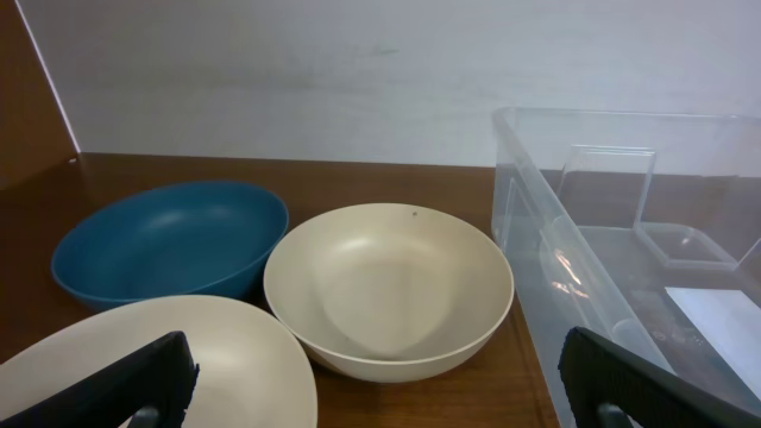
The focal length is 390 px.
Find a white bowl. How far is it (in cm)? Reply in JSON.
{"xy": [389, 277], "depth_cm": 37.5}
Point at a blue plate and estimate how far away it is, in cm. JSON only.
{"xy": [183, 239], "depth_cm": 42.6}
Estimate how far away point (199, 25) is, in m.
0.543
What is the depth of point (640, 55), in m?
0.523
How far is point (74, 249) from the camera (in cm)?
35.1
